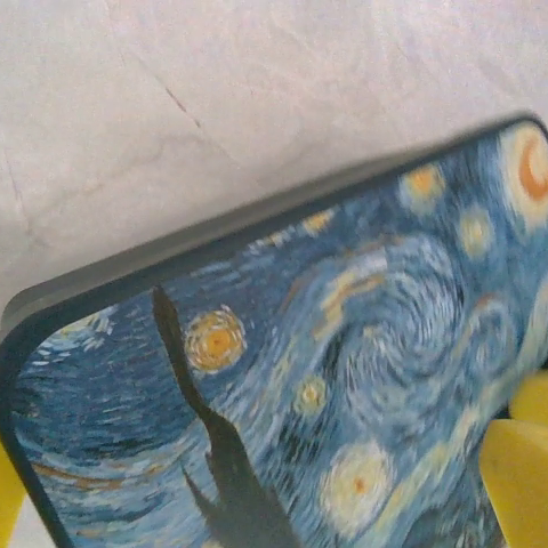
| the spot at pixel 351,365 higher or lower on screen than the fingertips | higher |
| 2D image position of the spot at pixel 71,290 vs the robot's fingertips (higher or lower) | higher |
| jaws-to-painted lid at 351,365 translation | 2 cm right, 1 cm up and 2 cm forward |
